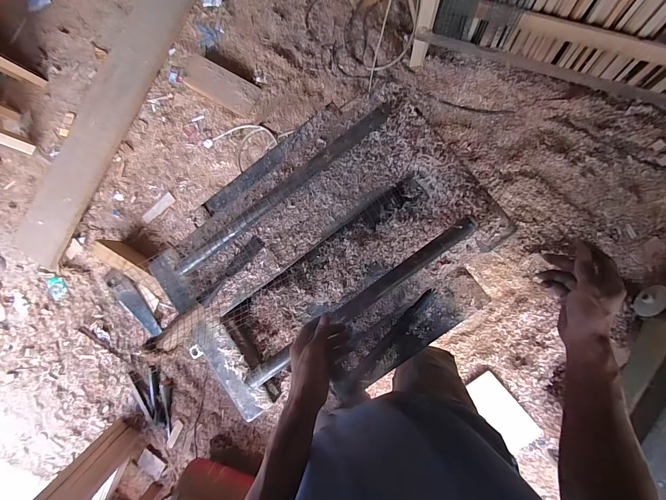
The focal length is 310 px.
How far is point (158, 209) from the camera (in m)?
1.553
